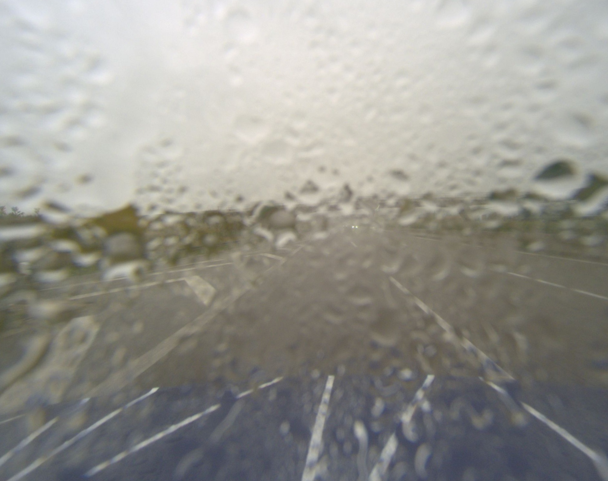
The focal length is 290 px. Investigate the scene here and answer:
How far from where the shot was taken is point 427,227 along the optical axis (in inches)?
1247

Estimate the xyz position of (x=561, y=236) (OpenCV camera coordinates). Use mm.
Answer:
(11340, -147, 11861)

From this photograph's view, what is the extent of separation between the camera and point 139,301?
25.3ft

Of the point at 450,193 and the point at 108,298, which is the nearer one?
the point at 108,298

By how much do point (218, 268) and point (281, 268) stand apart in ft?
10.1

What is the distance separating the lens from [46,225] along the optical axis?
52334mm

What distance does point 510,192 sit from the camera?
6460 cm

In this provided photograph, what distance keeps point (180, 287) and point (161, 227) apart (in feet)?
169

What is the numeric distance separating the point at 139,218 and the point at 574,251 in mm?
73655

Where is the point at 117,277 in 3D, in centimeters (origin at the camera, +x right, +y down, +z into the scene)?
(-780, 152, 1337)

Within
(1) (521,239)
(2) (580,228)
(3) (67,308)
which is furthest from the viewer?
(1) (521,239)

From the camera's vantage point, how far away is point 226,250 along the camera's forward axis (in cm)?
2955

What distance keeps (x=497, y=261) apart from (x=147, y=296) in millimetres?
12174

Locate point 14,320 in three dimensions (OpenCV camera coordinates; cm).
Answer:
(-604, 165, 691)

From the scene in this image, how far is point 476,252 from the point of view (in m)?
14.3

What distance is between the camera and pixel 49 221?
5562 centimetres

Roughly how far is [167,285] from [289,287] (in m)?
4.09

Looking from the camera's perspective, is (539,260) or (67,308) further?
(539,260)

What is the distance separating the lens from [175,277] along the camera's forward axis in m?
11.4

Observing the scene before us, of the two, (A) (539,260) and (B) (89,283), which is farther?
(B) (89,283)

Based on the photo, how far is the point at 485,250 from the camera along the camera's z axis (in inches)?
591

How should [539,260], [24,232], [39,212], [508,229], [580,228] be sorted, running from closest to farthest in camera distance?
[539,260]
[580,228]
[508,229]
[24,232]
[39,212]

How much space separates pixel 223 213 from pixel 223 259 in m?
54.5
